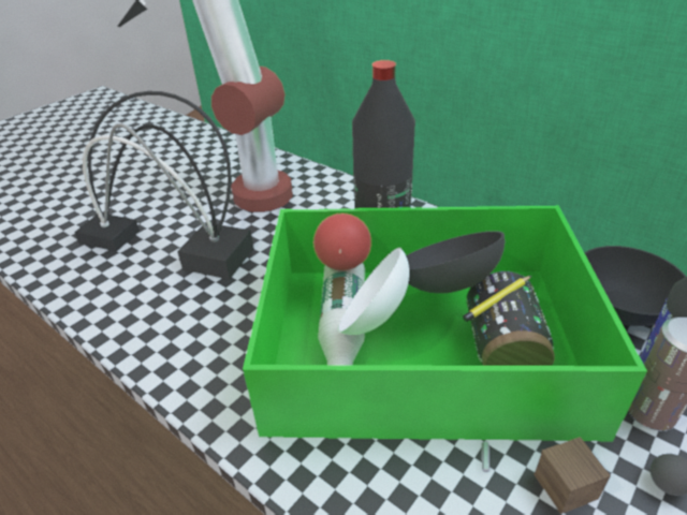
Please tell me the depth of point <337, 392> as seen from the camera. (Unit: cm) Roughly is fine.

56 cm

ok so the block at pixel <571, 474> and point <250, 98>, which one is further away from the camera in this shot

point <250, 98>

Which object lies further away from the lens, the ball at pixel <673, 474> or point <235, 167>?

point <235, 167>

camera to the jar at pixel <510, 324> distance pls
(Unit: cm) Roughly is fine.

62 cm

Which of point <631, 415> and point <468, 168> is at the front, depth-wise?

point <631, 415>

